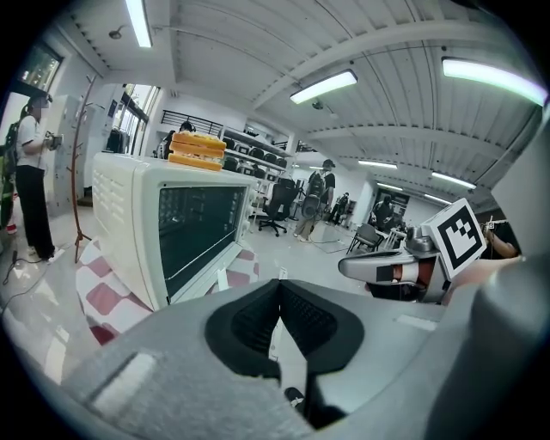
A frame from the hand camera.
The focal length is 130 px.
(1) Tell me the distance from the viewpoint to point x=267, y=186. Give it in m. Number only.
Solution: 3.242
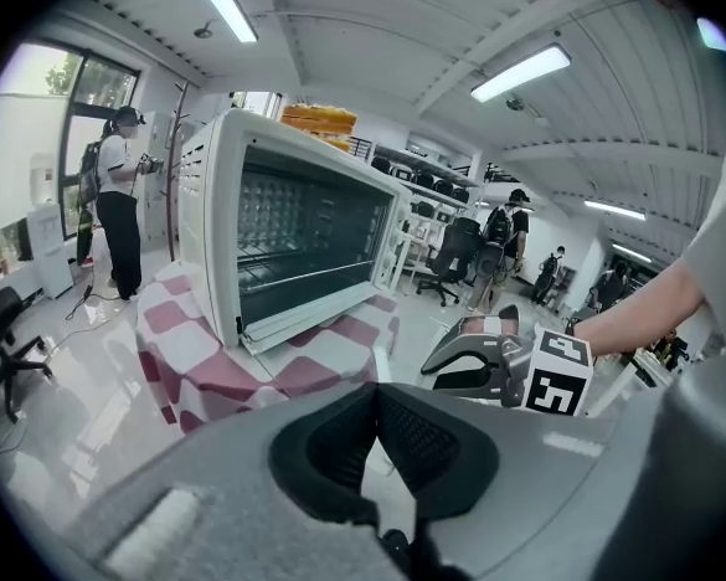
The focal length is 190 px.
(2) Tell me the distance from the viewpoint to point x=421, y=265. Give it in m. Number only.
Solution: 2.542
